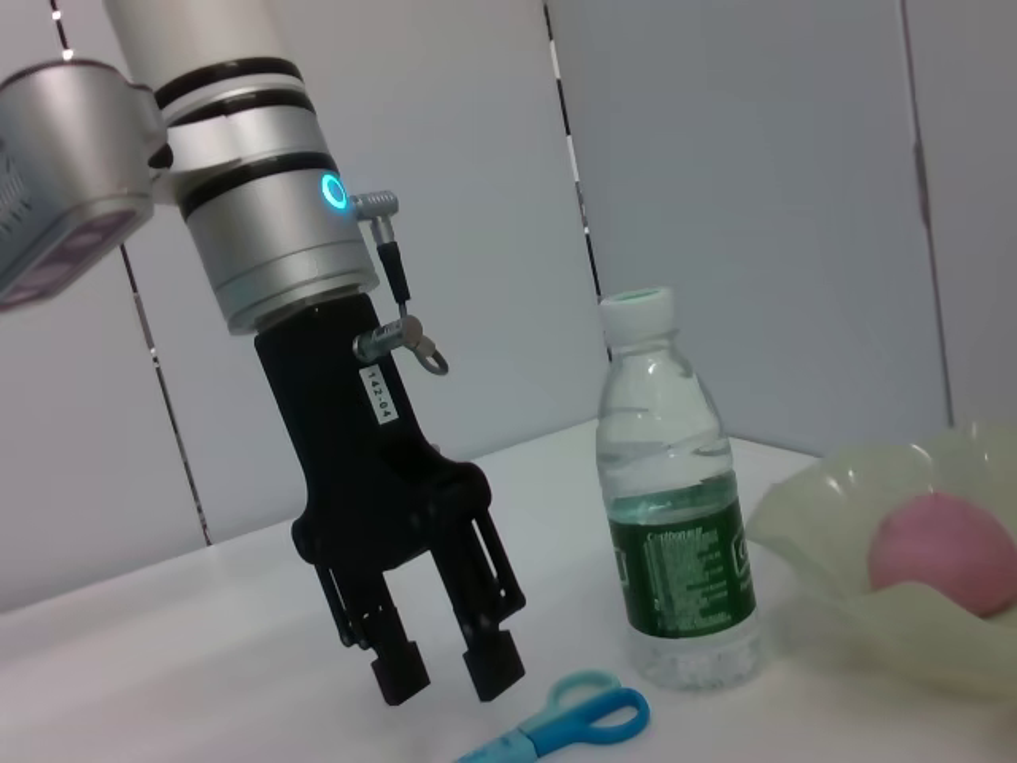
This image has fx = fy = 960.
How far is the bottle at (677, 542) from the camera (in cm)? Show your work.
True size ≈ 17.6 cm
Endpoints: (637, 291), (700, 686)
Size in the image = √((700 − 637)² + (686 − 291)²) = 400 px
Distance from the camera = focal length × true size / size in the image = 960 × 17.6 / 400 = 42.2 cm
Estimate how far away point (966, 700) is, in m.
0.386
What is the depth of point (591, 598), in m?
0.548
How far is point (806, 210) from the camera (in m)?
0.645
